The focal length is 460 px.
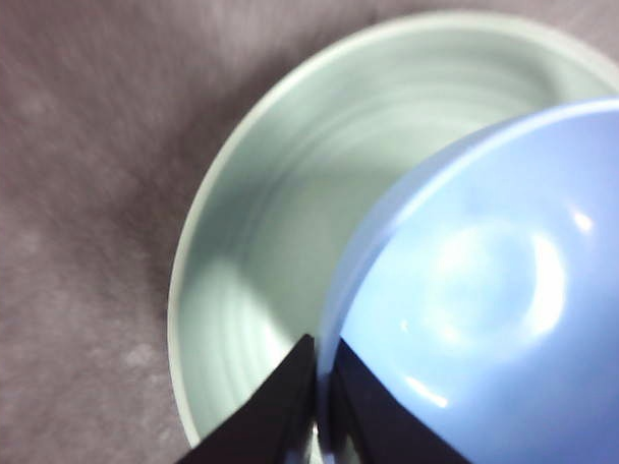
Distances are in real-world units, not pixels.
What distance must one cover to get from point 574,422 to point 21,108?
0.20m

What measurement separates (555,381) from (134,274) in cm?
14.6

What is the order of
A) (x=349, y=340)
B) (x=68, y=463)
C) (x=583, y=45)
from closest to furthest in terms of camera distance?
1. (x=349, y=340)
2. (x=68, y=463)
3. (x=583, y=45)

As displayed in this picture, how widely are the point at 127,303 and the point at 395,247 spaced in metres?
0.09

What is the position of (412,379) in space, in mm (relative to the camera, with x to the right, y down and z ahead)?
(34, 48, 151)

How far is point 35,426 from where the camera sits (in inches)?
6.13

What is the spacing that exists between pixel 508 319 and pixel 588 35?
0.12 m

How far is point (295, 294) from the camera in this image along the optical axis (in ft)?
0.53

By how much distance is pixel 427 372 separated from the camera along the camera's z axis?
0.15 m

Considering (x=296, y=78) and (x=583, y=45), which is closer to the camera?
(x=296, y=78)

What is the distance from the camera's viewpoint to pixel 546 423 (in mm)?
149

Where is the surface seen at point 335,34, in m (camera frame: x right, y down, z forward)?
(0.009, -0.070, 0.165)

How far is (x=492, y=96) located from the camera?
0.551 feet

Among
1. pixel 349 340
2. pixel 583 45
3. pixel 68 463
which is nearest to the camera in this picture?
pixel 349 340

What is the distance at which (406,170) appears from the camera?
16.8 centimetres

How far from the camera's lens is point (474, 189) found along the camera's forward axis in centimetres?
14.3

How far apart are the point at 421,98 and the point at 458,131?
0.063 feet

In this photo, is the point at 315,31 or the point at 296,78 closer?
the point at 296,78

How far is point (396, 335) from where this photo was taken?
151 millimetres

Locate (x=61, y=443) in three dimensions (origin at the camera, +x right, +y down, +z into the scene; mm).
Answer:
(-83, 71, 157)

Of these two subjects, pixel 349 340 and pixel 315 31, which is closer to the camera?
pixel 349 340

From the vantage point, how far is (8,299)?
0.15 m

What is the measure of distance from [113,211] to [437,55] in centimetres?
12.0
